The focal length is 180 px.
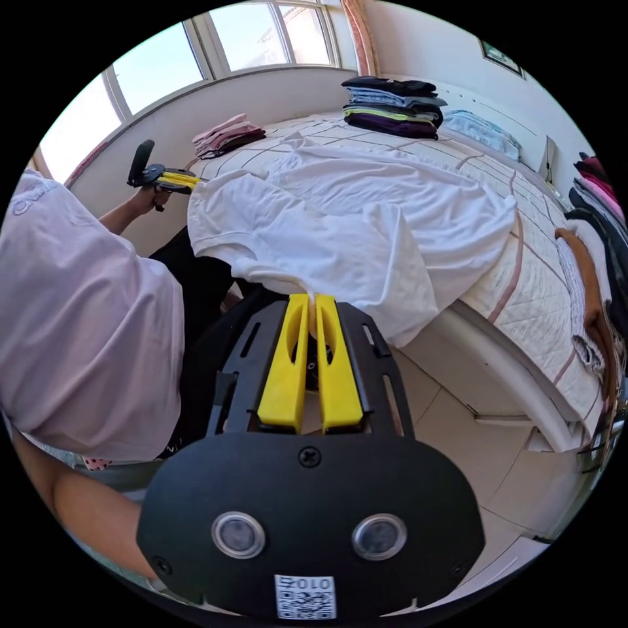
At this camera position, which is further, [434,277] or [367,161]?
[367,161]

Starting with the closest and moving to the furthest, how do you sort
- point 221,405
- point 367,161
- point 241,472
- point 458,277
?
point 241,472, point 221,405, point 458,277, point 367,161

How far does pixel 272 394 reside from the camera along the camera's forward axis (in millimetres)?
66

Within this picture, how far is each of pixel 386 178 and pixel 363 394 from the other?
37.8 centimetres

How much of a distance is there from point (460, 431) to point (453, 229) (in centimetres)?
80.3

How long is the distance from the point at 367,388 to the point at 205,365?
222 mm

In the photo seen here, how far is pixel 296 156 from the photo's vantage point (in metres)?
0.364

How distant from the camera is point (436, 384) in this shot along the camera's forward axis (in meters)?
0.639

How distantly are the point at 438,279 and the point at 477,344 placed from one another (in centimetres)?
16.6

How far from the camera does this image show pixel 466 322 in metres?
0.254

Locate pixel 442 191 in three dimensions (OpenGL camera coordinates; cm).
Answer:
(23.7, 23.6, -24.2)

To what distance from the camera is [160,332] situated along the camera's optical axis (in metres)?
0.205

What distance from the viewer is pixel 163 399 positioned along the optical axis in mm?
181

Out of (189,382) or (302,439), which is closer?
(302,439)

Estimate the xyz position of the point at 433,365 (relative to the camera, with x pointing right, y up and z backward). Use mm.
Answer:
(436, -171, -583)

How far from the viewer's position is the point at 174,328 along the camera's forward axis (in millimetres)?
232

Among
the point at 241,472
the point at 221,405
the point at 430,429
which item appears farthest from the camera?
the point at 430,429

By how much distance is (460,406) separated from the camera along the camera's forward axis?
575 mm

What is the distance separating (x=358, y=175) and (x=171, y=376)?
0.467m

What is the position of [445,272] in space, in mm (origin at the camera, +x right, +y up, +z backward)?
(176, 63, -205)

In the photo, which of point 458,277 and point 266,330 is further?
point 458,277

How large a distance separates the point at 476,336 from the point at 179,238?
0.632 metres

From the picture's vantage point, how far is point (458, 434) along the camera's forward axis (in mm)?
540
